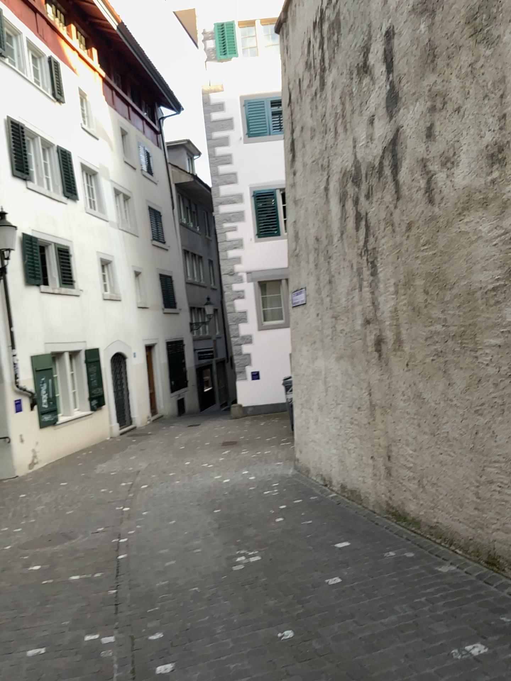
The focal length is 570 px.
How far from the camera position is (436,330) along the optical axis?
13.9 feet

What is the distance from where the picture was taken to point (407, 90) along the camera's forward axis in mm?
4383

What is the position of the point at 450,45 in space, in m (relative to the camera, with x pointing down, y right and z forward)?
(-1.92, 1.30, 3.81)

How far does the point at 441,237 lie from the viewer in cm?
402

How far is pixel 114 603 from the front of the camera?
163 inches

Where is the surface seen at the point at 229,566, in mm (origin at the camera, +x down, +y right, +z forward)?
(1886, -205, 4613)

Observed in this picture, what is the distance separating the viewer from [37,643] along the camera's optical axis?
140 inches

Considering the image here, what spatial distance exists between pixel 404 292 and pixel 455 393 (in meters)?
1.06

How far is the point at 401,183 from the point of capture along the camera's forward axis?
4582 millimetres

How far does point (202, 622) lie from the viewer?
3.61 metres

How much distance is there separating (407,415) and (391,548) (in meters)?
1.10

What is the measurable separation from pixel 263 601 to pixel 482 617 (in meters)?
1.38

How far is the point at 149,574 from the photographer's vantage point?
15.4 ft

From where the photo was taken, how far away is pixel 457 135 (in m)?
3.73

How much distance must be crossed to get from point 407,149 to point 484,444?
2286 mm

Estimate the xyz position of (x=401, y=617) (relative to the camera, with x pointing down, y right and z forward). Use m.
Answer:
(1.61, 0.84, 3.24)

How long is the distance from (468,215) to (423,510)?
2.43m
